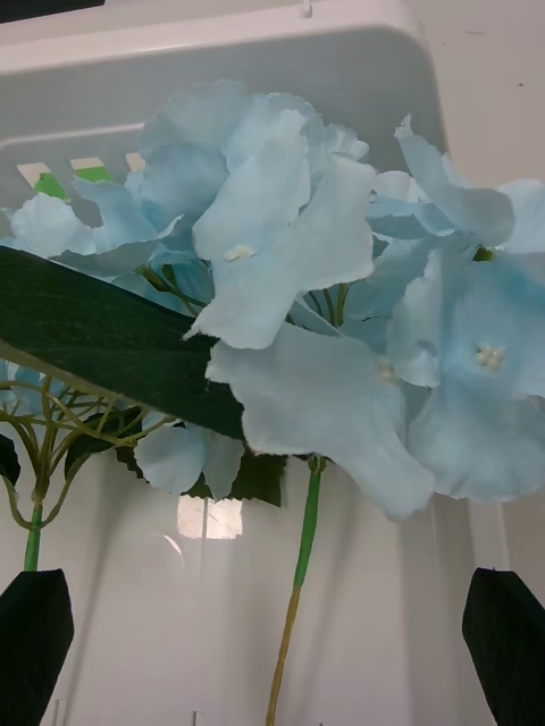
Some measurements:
How far back from the lens is point (x=401, y=680)?
The camera is 17.8 cm from point (x=401, y=680).
Quick one: depth of point (x=407, y=524)?
The camera is 19.6 cm from point (x=407, y=524).
Is point (x=126, y=459) out past 40 cm from the camera?
No
How far away does point (x=391, y=144) sit from the point where this was shot?
Approximately 17.4 cm.
